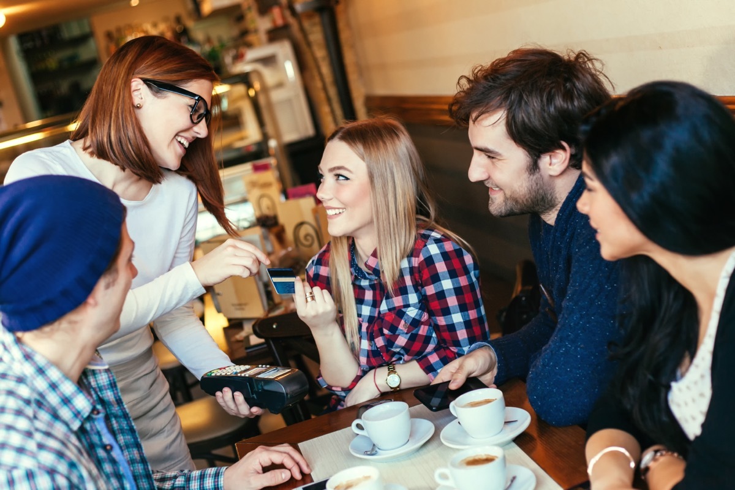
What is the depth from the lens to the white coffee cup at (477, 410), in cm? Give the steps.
Edge pixels: (449, 408), (505, 408)
True size across the line of sight: about 10.3 cm
Size in the image = 505 - 449 = 56 px
Focal length: about 700 px
Depth = focal length * true size / size in the image = 700 * 10.3 / 56 = 128.8 cm
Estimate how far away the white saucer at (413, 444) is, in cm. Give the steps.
Edge pixels: (351, 440), (429, 439)
True size across the line of sight: about 15.1 cm
Size in the image = sqrt((429 - 351)^2 + (440 - 439)^2) = 78 px
Depth = focal length * true size / size in the image = 700 * 15.1 / 78 = 135.5 cm
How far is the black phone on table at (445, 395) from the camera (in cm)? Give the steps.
Edge pixels: (419, 401), (486, 386)
True size across the line of sight: about 14.6 cm
Size in the image = sqrt((486 - 419)^2 + (401 - 386)^2) = 69 px
Depth = focal length * true size / size in the image = 700 * 14.6 / 69 = 148.1 cm
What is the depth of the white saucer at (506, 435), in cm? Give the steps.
Edge pixels: (440, 440), (530, 419)
True size across the line of sight: about 17.3 cm
Size in the image = sqrt((530 - 440)^2 + (440 - 419)^2) = 92 px
Depth = focal length * true size / size in the image = 700 * 17.3 / 92 = 131.6 cm
